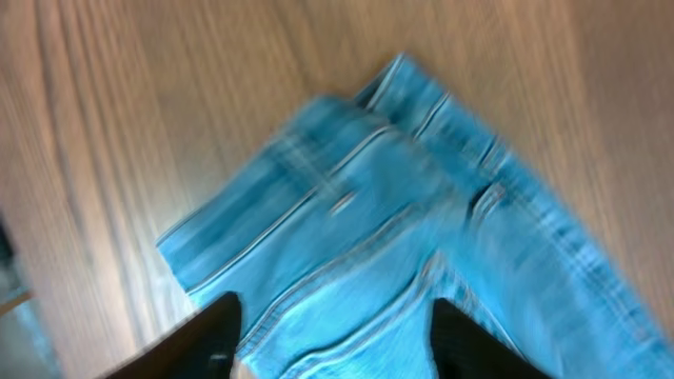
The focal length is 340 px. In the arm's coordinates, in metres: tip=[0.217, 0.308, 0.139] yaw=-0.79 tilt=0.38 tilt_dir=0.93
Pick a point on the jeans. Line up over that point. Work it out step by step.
Jeans: pixel (384, 214)
Spot straight below the gripper: (349, 223)
Error right in the image ~ 0.024 m
Error up in the image ~ 0.007 m
Image right, in the arm's axes = (cos(yaw), sin(yaw)) = (cos(-0.79), sin(-0.79)) = (0.704, -0.710)
Image up, in the arm's axes = (-sin(yaw), cos(yaw)) = (0.710, 0.704)
Move = error right * image right + error up * image up = 0.024 * (0.704, -0.710) + 0.007 * (0.710, 0.704) = (0.022, -0.012) m
Target = tip + move = (0.217, 0.308) + (0.022, -0.012) = (0.239, 0.296) m
Length of the move = sqrt(0.022**2 + (-0.012)**2) = 0.025 m
Lined up before moving (within 0.02 m)? 0.025 >= 0.02, so no
